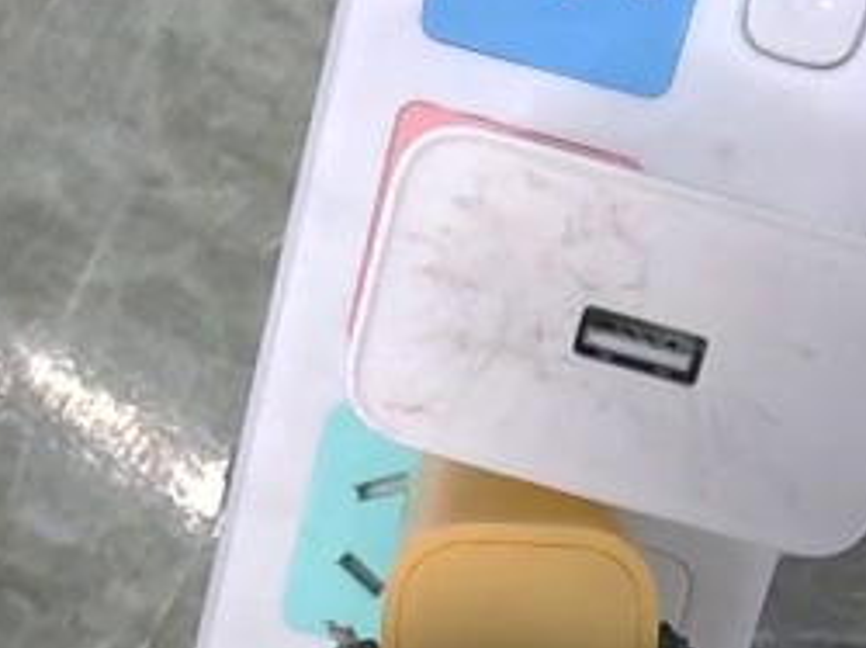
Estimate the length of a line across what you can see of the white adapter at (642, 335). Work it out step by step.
True size ≈ 3.1 cm
Opposite edges: (597, 498), (684, 187)
Size in pixels = √((684 − 597)² + (498 − 187)²) = 323 px
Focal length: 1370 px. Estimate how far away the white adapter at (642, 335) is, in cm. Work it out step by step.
Depth = focal length × true size ÷ size in pixels = 1370 × 3.1 ÷ 323 = 13.1 cm
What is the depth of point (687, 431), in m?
0.13
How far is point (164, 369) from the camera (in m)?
0.22
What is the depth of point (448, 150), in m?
0.13
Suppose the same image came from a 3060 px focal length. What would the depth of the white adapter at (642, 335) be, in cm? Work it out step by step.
Depth = focal length × true size ÷ size in pixels = 3060 × 3.1 ÷ 323 = 29.4 cm
